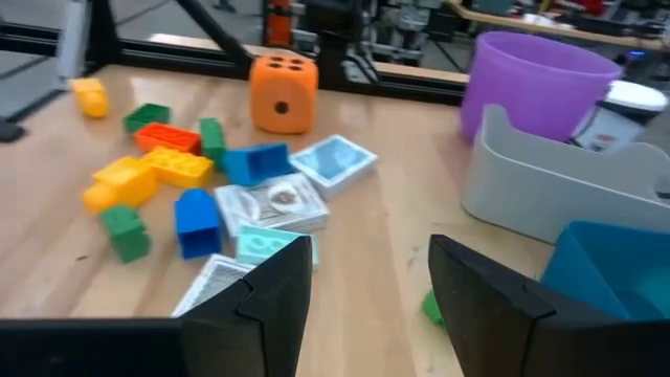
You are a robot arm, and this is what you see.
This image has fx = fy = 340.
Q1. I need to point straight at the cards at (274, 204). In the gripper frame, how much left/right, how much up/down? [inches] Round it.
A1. left 3 inches, down 3 inches

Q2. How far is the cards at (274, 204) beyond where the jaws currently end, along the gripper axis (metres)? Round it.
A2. 0.19 metres

